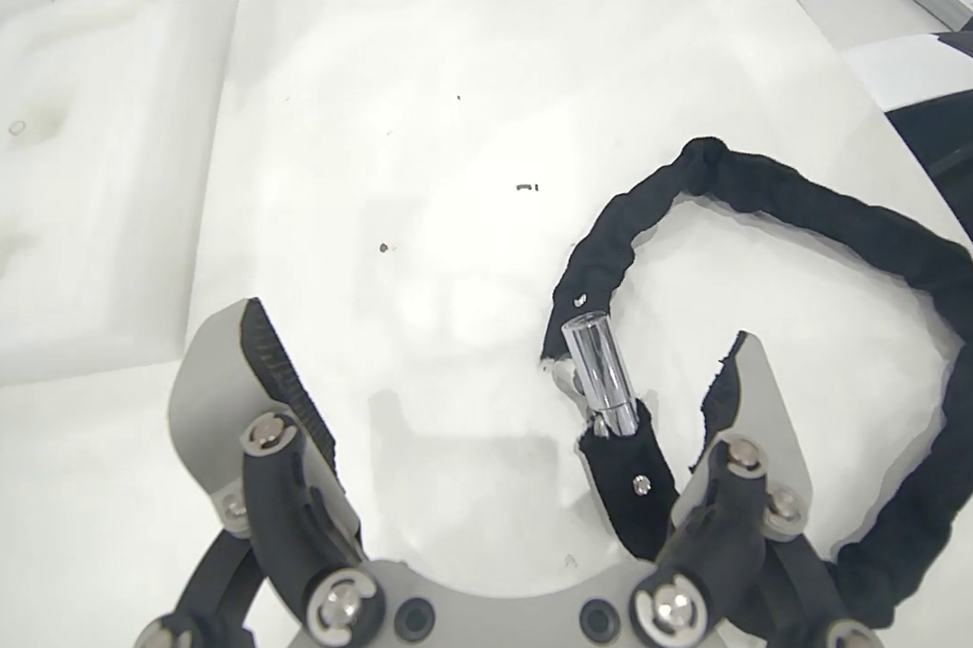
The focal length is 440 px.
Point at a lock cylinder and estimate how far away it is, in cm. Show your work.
Position in the image: (597, 374)
Endpoints: (582, 315), (623, 436)
Apparent span = sqrt((623 - 582)**2 + (436 - 315)**2) = 128 px
True span ~ 4.9 cm
Distance from the camera = focal length * true span / apparent span = 440 * 4.9 / 128 = 16.8 cm
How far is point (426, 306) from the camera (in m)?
0.217
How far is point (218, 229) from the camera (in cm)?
24.2
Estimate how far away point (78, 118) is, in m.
0.240
